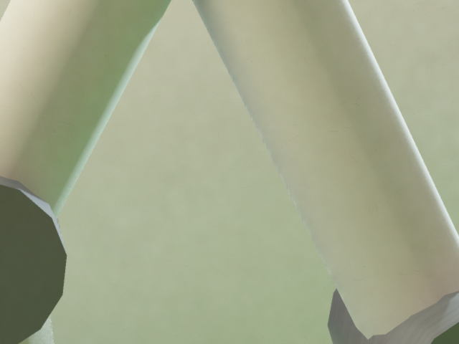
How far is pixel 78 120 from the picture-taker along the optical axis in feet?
1.153

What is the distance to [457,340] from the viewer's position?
34.7cm

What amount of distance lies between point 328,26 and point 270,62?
0.027 m

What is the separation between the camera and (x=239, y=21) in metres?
0.347

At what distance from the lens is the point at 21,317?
350 mm

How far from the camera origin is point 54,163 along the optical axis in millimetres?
353

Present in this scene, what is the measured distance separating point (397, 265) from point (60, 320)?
1.885 ft

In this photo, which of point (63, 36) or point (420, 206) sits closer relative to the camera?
point (63, 36)

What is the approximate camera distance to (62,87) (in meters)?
0.343

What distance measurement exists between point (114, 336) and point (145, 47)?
0.528m

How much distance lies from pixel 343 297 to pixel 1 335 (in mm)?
146

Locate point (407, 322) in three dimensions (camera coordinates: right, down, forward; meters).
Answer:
(0.074, 0.063, 0.363)

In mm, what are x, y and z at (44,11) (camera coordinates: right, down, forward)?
(-72, -62, 339)

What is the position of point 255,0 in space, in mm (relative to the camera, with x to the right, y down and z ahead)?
(10, -67, 341)

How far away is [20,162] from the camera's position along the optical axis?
34.6 cm

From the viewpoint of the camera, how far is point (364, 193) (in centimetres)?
35.4

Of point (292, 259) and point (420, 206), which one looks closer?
point (420, 206)

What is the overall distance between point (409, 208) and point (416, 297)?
38 mm

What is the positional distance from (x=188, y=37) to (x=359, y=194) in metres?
0.390

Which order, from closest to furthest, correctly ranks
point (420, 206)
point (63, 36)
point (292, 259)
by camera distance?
point (63, 36)
point (420, 206)
point (292, 259)

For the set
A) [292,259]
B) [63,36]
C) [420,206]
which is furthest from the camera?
[292,259]

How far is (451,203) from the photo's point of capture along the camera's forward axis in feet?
2.152
